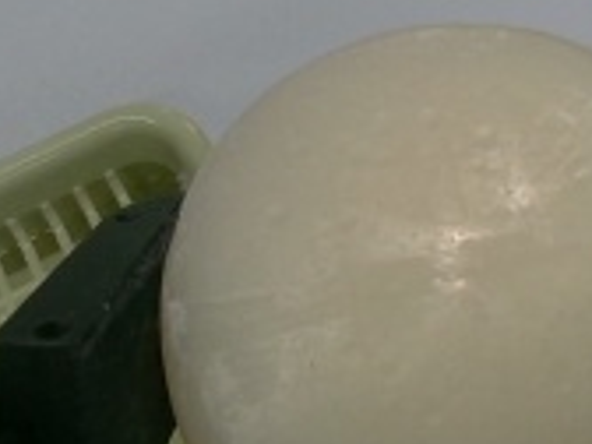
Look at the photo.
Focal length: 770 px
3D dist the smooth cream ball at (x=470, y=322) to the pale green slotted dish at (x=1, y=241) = 6.0 in
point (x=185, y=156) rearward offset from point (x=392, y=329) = 4.7 in
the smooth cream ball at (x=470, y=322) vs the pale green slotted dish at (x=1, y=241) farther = the pale green slotted dish
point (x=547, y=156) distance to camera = 2.8 in
